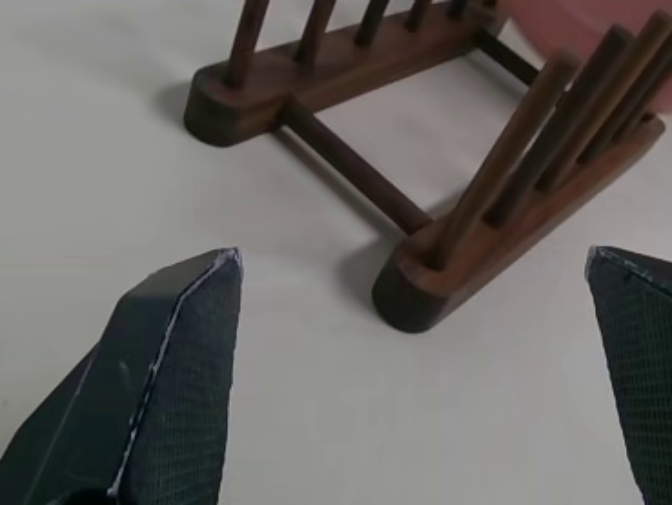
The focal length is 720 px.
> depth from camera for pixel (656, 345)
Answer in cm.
approximately 8.3 centimeters
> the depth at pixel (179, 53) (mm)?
approximately 272 millimeters
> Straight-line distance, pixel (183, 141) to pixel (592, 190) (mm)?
approximately 166 millimeters
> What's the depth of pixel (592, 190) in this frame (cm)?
approximately 29.3 centimeters
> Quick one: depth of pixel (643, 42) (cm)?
approximately 21.9 centimeters
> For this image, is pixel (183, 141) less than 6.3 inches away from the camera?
no
